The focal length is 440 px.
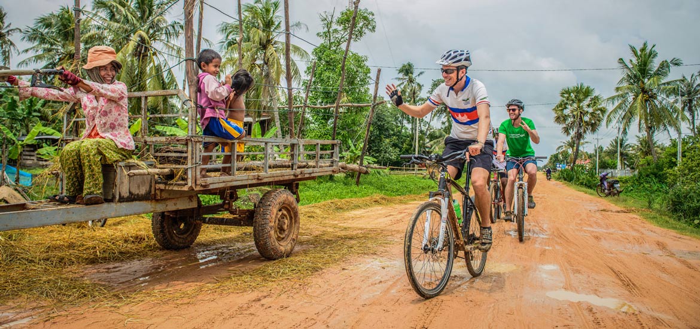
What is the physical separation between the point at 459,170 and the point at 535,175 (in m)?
3.21

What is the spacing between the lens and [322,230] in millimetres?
8016

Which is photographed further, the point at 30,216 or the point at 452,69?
the point at 452,69

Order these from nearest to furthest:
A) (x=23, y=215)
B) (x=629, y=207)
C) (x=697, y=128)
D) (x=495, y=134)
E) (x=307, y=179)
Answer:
(x=23, y=215), (x=307, y=179), (x=495, y=134), (x=629, y=207), (x=697, y=128)

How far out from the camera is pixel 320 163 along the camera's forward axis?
7039 millimetres

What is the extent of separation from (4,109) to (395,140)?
101 ft

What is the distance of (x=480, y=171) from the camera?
442cm

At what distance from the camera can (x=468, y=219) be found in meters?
4.57

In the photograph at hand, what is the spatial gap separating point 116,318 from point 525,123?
20.8ft

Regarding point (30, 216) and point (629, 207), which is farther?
point (629, 207)

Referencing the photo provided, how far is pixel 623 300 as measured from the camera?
13.0 ft

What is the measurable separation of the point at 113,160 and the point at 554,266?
497 centimetres

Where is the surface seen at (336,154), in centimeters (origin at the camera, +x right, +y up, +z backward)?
(-22, 17, -719)

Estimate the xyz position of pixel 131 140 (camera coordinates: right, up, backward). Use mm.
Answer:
(-2269, 246, -4590)

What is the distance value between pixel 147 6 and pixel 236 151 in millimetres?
24393

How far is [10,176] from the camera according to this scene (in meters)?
13.3

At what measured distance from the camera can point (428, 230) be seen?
3836 mm

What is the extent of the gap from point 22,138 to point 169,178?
46.3 ft

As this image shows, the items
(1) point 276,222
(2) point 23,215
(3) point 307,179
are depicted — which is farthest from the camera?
(3) point 307,179

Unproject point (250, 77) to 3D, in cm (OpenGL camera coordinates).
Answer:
(-126, 110, -557)

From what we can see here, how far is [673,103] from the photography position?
29.6 m

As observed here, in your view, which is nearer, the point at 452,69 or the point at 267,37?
the point at 452,69

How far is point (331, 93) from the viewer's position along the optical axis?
84.5ft
